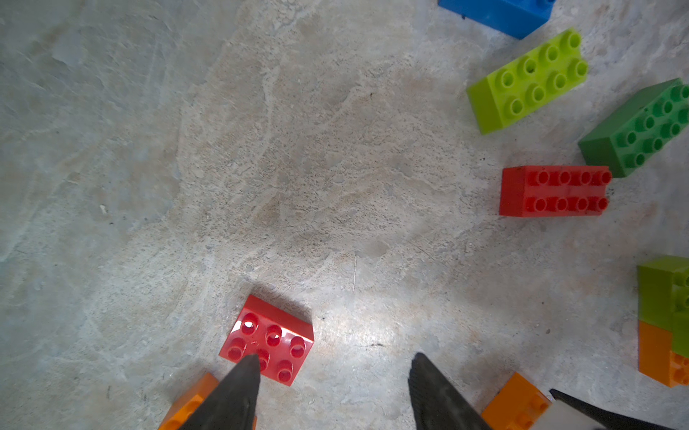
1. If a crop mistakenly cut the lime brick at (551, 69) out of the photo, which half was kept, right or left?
left
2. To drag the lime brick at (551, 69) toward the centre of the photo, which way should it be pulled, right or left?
left
